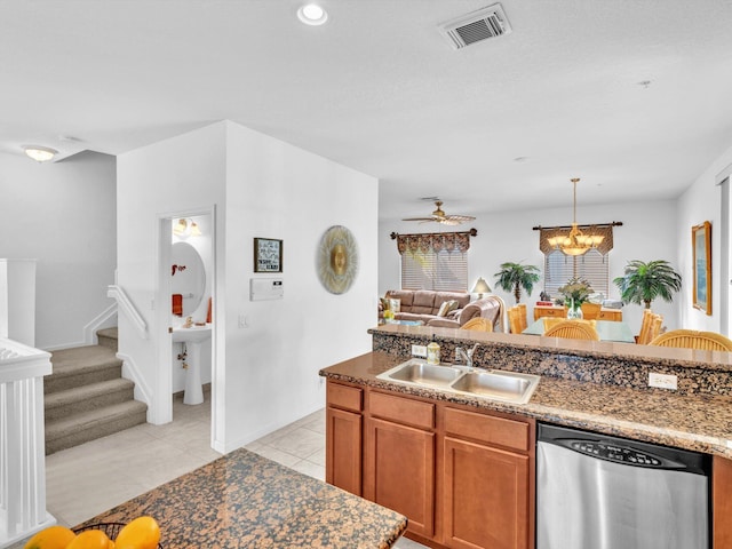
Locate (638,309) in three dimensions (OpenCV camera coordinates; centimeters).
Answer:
(510, 65, 763)

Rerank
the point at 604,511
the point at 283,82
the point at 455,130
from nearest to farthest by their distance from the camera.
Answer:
1. the point at 604,511
2. the point at 283,82
3. the point at 455,130

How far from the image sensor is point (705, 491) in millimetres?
1469

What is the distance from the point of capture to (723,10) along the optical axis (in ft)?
5.87

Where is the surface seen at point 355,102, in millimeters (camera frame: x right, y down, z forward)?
(-75, -1185, 2811)

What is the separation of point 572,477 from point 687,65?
7.58 ft

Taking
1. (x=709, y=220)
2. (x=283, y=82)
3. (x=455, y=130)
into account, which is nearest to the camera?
(x=283, y=82)

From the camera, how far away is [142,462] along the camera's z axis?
123 inches

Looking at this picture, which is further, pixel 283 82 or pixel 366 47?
pixel 283 82

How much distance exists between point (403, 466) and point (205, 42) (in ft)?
7.82

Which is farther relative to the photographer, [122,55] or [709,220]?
[709,220]

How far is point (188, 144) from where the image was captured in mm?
3400

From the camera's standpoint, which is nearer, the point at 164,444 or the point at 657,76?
the point at 657,76

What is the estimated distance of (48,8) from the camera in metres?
1.79

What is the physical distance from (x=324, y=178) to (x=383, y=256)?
6219 mm

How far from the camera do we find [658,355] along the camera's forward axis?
2051mm

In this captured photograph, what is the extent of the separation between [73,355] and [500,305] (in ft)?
21.0

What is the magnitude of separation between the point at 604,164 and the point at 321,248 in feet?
10.7

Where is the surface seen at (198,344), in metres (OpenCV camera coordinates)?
(-1.81, 0.76, 4.41)

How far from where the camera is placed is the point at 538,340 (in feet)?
8.19

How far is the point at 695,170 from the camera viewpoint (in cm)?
490

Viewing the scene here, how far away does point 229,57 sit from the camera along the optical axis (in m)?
2.21

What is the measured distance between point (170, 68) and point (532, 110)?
2.40m
